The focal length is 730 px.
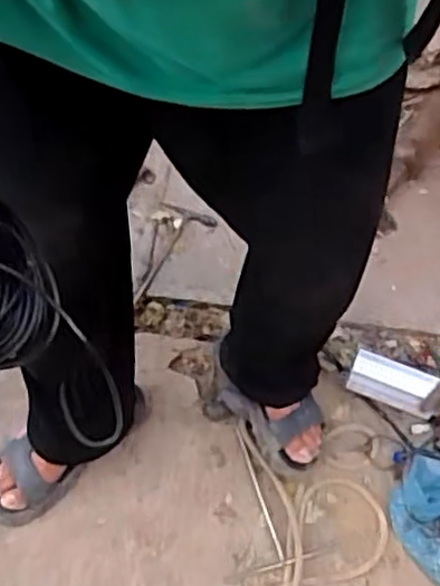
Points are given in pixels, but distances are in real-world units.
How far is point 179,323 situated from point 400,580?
1.873ft

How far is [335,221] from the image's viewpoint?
27.54 inches

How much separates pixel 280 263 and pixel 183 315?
1.923 ft

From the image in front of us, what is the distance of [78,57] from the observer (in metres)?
0.58

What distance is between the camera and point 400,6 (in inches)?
22.14

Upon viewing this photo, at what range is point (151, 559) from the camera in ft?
3.50

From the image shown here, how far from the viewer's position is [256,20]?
0.49 m

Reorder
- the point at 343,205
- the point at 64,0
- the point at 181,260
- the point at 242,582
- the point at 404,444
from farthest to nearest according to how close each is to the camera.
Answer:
the point at 181,260 > the point at 404,444 > the point at 242,582 > the point at 343,205 > the point at 64,0

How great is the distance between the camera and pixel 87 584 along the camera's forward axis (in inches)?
41.21

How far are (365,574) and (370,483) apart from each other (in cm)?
14.2

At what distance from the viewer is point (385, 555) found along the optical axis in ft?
3.50

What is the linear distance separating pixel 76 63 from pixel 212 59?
12.5 centimetres

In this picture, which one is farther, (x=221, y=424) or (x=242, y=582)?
(x=221, y=424)

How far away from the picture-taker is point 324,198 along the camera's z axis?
69.1cm

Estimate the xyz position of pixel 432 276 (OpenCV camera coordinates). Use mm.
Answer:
(401, -32, 1357)

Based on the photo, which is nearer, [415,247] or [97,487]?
[97,487]

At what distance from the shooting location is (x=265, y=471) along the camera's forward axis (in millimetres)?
1128

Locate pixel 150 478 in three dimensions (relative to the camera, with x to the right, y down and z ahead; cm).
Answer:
(-11.0, 29.2, 113.8)

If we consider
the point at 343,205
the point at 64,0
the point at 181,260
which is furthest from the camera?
the point at 181,260

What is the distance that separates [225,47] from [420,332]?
0.89 m

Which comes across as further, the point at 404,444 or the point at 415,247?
the point at 415,247

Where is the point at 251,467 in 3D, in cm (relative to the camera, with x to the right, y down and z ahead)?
(5.0, 27.6, 113.9)

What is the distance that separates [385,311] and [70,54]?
2.849 ft
